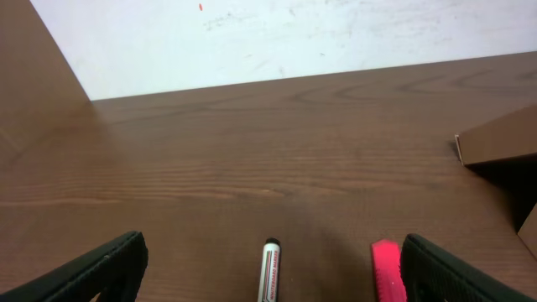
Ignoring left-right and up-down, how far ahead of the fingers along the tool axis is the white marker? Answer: Around 8.7 cm
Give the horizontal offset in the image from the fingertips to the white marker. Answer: Left 0.3 cm
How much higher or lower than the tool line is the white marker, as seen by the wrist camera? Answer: Down 13.1 cm
